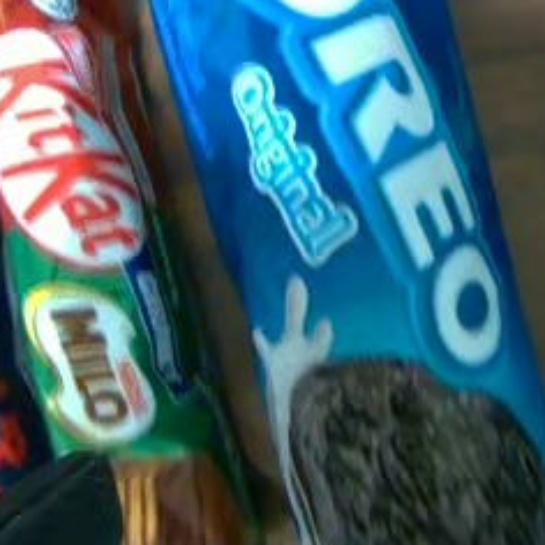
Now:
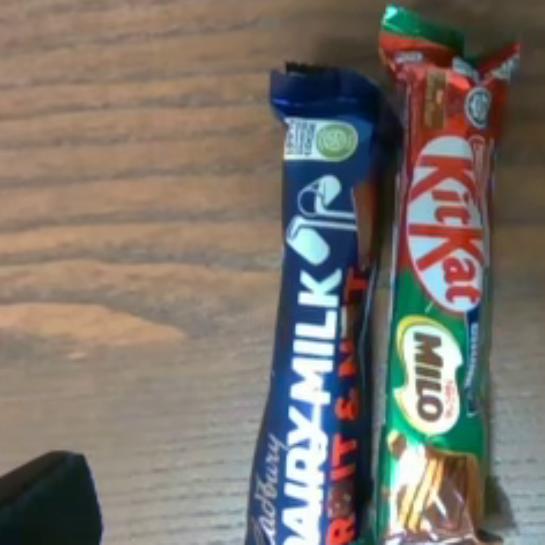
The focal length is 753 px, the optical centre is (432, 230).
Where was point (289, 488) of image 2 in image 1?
out of view
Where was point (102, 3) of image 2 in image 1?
out of view
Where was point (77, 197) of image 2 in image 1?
out of view
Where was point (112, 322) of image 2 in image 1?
out of view
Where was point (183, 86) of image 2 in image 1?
out of view
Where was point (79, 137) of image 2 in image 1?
out of view
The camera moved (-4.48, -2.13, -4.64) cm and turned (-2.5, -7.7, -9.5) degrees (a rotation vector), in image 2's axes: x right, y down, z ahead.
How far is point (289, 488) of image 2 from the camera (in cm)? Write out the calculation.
Match in image 1: out of view, so can't triangulate
Estimated depth ~ 17.6 cm
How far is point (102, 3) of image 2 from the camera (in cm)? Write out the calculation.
Match in image 1: out of view, so can't triangulate
Estimated depth ~ 21.5 cm
